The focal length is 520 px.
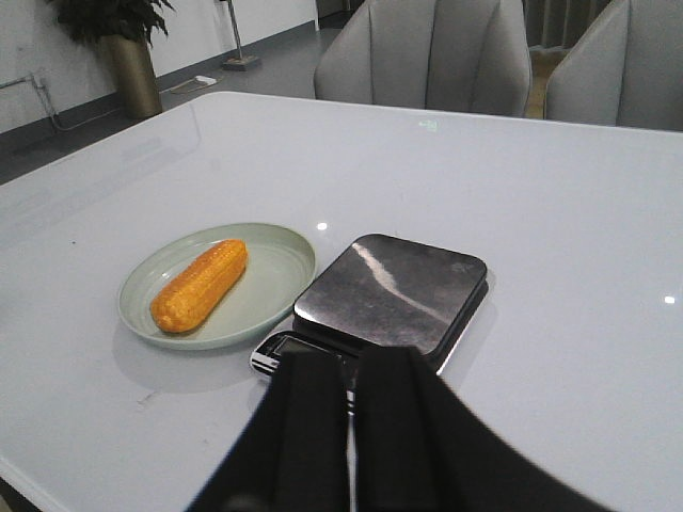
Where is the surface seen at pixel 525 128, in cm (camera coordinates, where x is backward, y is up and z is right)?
(-81.7, 17.8, 28.9)

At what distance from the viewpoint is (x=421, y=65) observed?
3.972 ft

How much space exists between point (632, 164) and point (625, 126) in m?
0.39

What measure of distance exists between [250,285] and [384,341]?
0.614 ft

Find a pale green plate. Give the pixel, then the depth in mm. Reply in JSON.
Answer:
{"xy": [279, 280], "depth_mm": 541}

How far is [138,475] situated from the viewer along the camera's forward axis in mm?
375

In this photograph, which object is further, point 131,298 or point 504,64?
point 504,64

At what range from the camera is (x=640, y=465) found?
340mm

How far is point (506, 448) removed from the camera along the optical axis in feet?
0.24

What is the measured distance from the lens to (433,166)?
0.74m

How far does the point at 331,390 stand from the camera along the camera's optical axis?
9.7 centimetres

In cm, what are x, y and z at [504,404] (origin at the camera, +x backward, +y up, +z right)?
(-39.0, -11.9, 12.2)

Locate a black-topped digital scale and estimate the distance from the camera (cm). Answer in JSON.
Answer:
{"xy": [393, 292], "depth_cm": 45.3}

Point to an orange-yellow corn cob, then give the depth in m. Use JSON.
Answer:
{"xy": [200, 284], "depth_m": 0.493}

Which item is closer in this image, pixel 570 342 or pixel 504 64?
pixel 570 342

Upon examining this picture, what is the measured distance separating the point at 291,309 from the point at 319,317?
0.04 meters

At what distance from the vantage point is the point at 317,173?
0.77 m

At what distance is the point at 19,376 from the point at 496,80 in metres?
0.95

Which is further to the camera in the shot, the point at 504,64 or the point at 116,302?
the point at 504,64

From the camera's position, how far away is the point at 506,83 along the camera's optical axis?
3.397 feet
